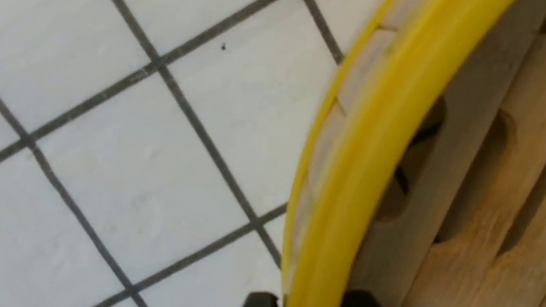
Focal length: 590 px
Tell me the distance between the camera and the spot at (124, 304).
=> Approximately 17.0 cm
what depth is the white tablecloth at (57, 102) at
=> Approximately 15.8 cm
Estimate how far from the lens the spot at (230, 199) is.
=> Approximately 16.2 cm
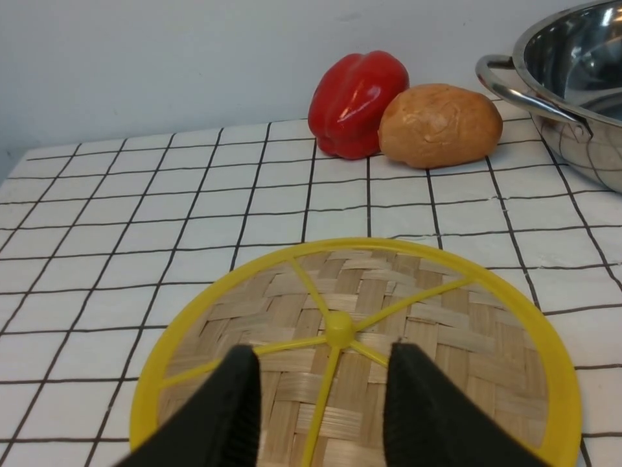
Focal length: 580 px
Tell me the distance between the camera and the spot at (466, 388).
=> Approximately 27.5 cm
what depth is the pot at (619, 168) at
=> Approximately 37.6 cm
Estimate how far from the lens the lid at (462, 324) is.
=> Approximately 30.7 cm
